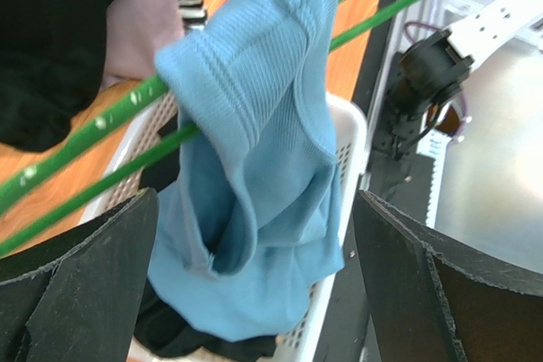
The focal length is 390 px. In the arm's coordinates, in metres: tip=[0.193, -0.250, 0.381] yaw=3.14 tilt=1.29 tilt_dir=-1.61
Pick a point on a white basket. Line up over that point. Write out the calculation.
White basket: pixel (354, 133)
Going straight down, the gripper lands at: (230, 253)
Error right in the image ≈ 0.161 m
Error up in the image ≈ 0.175 m
Image right, in the arm's axes = (cos(yaw), sin(yaw)) = (cos(3.14), sin(3.14)) = (-1.000, 0.002)
Image up, in the arm's axes = (-sin(yaw), cos(yaw)) = (-0.002, -1.000)
Move = error right × image right + error up × image up = 0.161 × (-1.000, 0.002) + 0.175 × (-0.002, -1.000) = (-0.161, -0.175) m
New position = tip + move = (0.193, -0.250) + (-0.161, -0.175) = (0.032, -0.425) m
Length of the move = √((-0.161)² + (-0.175)²) = 0.238 m
Lined up to begin with (within 0.02 m)? 0.238 ≥ 0.02, so no
